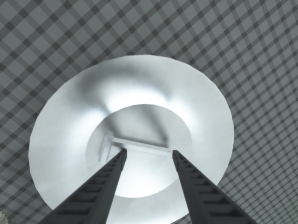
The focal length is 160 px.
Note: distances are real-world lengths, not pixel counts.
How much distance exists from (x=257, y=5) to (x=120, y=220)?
24.1 centimetres

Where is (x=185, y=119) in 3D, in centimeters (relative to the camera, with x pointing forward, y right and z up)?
(15.4, 3.5, -0.7)

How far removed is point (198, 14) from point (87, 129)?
0.429 feet

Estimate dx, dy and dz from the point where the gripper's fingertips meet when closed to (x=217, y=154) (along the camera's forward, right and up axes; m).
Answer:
(0.017, 0.071, -0.005)

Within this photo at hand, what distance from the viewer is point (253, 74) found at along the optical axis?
15.9cm

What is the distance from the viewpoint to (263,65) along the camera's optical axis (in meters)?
0.158

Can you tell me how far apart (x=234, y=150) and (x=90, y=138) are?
15.9 cm

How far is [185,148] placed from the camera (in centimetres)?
16.6

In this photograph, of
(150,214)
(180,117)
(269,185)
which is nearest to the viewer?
(180,117)

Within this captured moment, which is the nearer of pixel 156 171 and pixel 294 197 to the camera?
pixel 156 171

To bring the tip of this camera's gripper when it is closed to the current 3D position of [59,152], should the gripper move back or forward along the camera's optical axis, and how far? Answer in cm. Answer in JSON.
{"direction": "back", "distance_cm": 1.8}

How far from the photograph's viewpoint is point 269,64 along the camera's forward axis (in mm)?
159

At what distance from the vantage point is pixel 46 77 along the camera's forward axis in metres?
0.122

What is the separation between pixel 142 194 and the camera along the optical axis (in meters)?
0.174

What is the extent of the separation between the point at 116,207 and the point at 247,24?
0.214 meters

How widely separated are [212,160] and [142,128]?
0.274 ft

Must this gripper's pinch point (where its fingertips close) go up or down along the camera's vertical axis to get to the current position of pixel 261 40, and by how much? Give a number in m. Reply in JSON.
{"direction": "up", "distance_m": 0.105}

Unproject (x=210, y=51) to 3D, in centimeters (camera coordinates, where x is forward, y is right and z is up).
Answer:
(14.2, 5.5, 5.3)

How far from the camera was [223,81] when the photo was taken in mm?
155

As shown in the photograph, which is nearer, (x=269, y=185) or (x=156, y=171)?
(x=156, y=171)

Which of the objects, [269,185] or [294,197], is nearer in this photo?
[269,185]

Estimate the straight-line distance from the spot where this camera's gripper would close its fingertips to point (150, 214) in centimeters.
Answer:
7.8

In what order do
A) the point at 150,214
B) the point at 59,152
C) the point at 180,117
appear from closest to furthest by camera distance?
the point at 59,152 < the point at 180,117 < the point at 150,214

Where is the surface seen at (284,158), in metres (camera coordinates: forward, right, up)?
(0.210, 0.177, -0.061)

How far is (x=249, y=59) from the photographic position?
153 mm

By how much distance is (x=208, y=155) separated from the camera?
0.167m

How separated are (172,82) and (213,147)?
8.2cm
